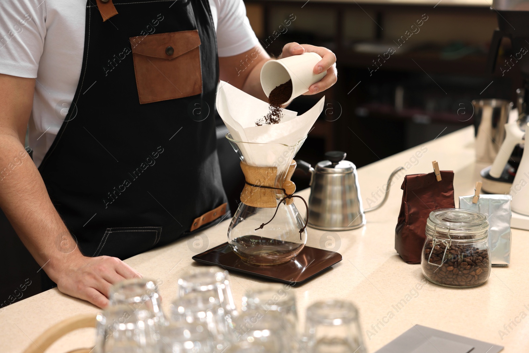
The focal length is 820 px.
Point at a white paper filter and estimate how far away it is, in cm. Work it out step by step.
Pixel: (248, 132)
Edges: (216, 105), (299, 140)
Span in the image = sqrt((299 - 216)^2 + (140 - 105)^2) = 90 px
Actual span ≈ 15.0 cm
Depth = focal length * actual span / span in the image = 820 * 15.0 / 90 = 136.7 cm
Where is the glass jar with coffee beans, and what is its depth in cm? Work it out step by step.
Pixel: (456, 248)
Edges: (454, 208), (457, 286)
Span in the image = sqrt((457 - 454)^2 + (286 - 208)^2) = 78 px
Actual span ≈ 12.9 cm
Depth = focal length * actual span / span in the image = 820 * 12.9 / 78 = 135.6 cm
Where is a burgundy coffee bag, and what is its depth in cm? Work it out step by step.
Pixel: (420, 209)
Edges: (400, 256), (441, 170)
Span in the image = sqrt((441 - 400)^2 + (256 - 170)^2) = 95 px
Actual span ≈ 17.0 cm
Depth = focal length * actual span / span in the image = 820 * 17.0 / 95 = 146.7 cm
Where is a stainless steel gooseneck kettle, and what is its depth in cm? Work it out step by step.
Pixel: (337, 194)
Edges: (326, 153), (346, 229)
Span in the image = sqrt((346 - 326)^2 + (229 - 153)^2) = 79 px
Actual span ≈ 15.5 cm
Depth = focal length * actual span / span in the image = 820 * 15.5 / 79 = 160.9 cm
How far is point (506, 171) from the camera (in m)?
1.79
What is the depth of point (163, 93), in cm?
157.3
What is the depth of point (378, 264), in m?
1.46
